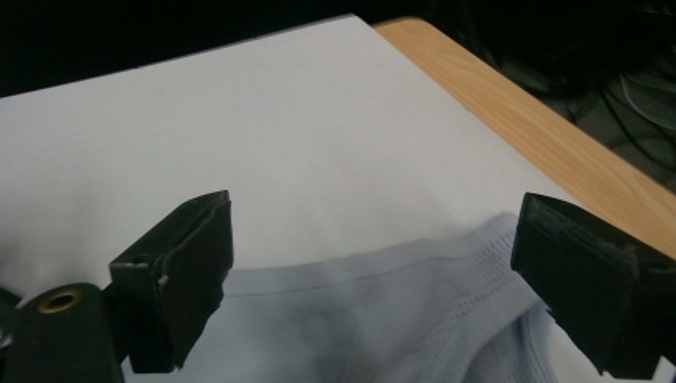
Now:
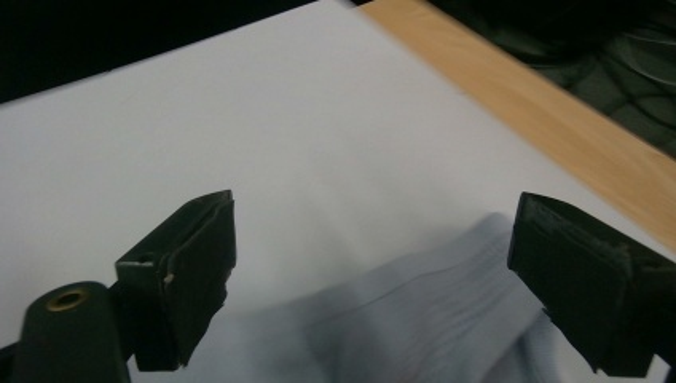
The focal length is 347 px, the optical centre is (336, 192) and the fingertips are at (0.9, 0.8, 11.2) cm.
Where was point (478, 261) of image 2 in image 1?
[485, 252]
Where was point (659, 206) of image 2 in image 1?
[644, 224]
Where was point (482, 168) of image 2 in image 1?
[484, 176]
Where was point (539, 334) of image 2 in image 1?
[536, 317]
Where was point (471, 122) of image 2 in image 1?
[474, 135]
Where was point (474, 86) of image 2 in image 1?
[478, 106]
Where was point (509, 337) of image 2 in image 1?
[508, 316]
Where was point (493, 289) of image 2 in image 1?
[496, 278]
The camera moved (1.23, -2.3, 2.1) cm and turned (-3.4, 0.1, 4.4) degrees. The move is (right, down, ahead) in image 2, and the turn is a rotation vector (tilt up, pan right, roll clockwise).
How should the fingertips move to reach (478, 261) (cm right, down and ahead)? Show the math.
In image 1: (485, 252)
Lens distortion: small
With the camera's turn undone = (485, 252) rotated by (3.4, -0.1, -4.4) degrees = (487, 220)
Disparity in y = 220 - 261 = -41 px
Pixels from centre = 220 - 192 = 28 px
Depth = (focal length * move down - pixels from centre * move ahead) / disparity = (347 * (-2.3) - 28 * 2.1) / (-41) = (-798.1 - 58.8) / (-41) = -856.9 / (-41) = 20.9 cm
Right of the camera = (x - centre x) * depth / focal length = (478 - 336) * 20.9 / 347 = 8.6 cm
Down from the camera = (y - centre y) * depth / focal length = (261 - 192) * 20.9 / 347 = 4.2 cm
From the fingertips = (right, down, depth) - fingertips = (8.6, 4.2, 20.9) - (0.9, 0.8, 11.2) = (7.7, 3.4, 9.7) cm
Between the fingers? no
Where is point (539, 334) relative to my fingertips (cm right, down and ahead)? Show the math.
In image 1: (536, 317)
Lens distortion: small
With the camera's turn undone = (536, 317) rotated by (3.4, -0.1, -4.4) degrees = (540, 279)
Disparity in y = 279 - 334 = -55 px
Pixels from centre = 279 - 192 = 87 px
Depth = (focal length * move down - pixels from centre * move ahead) / disparity = (347 * (-2.3) - 87 * 2.1) / (-55) = (-798.1 - 182.7) / (-55) = -980.8 / (-55) = 17.8 cm
Right of the camera = (x - centre x) * depth / focal length = (539 - 336) * 17.8 / 347 = 10.4 cm
Down from the camera = (y - centre y) * depth / focal length = (334 - 192) * 17.8 / 347 = 7.3 cm
From the fingertips = (right, down, depth) - fingertips = (10.4, 7.3, 17.8) - (0.9, 0.8, 11.2) = (9.5, 6.5, 6.6) cm
Between the fingers? no
